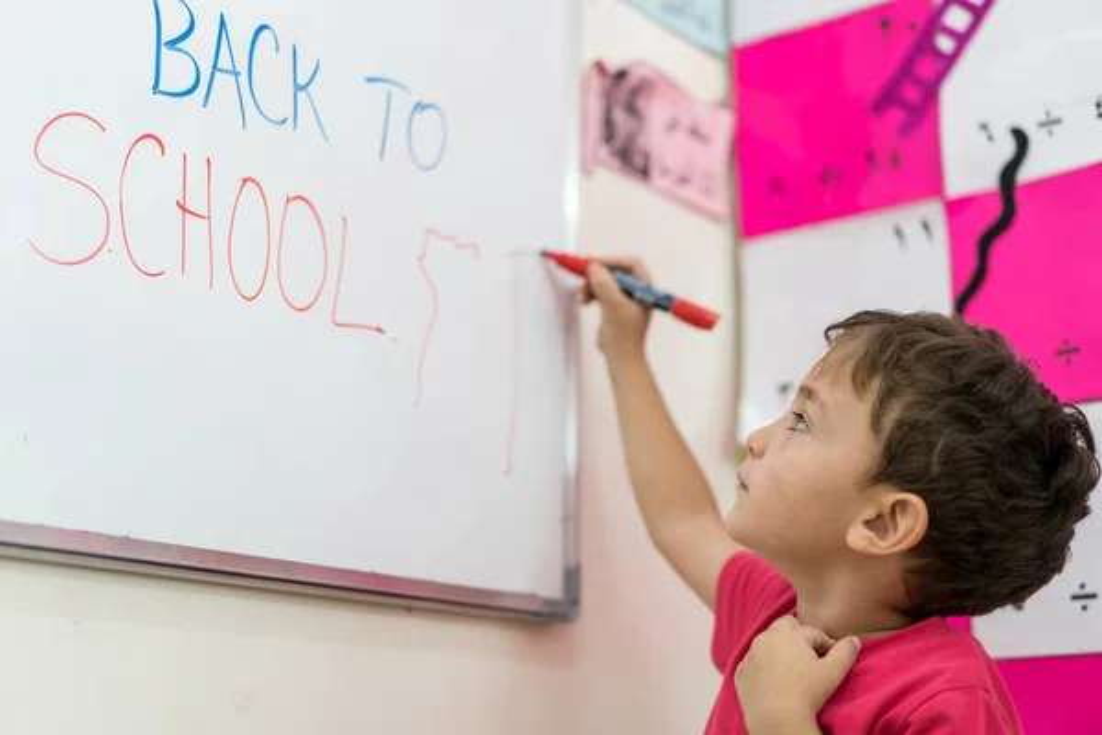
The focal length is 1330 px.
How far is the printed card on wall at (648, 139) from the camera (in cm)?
138.0
